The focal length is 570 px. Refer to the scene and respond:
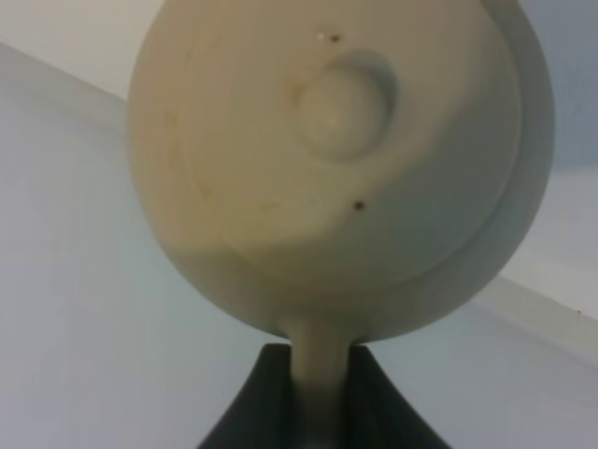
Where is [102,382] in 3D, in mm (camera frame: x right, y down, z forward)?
(-113, 93, 330)

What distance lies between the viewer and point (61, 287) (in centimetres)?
31.6

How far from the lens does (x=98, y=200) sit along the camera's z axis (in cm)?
30.8

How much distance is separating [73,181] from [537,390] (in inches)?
11.65

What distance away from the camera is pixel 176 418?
0.340 meters

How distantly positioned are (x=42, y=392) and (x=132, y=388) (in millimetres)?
50

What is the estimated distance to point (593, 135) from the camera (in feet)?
0.723

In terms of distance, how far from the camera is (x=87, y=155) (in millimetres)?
302

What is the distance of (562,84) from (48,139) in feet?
0.796

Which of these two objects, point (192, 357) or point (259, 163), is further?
point (192, 357)

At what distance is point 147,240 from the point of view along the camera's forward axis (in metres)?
0.316

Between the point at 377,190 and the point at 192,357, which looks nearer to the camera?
the point at 377,190

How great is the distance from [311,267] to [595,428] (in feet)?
1.094

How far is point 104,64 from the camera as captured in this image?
10.54 inches

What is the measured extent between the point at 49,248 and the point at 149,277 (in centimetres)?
5.4

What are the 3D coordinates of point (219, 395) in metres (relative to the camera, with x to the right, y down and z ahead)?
(-0.047, 0.104, 0.340)

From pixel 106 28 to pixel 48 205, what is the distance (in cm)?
10.7

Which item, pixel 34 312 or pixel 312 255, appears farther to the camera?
pixel 34 312

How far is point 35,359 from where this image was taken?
324 mm

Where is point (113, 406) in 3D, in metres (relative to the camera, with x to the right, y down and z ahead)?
(-0.107, 0.108, 0.334)

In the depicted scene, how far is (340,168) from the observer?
0.089 m
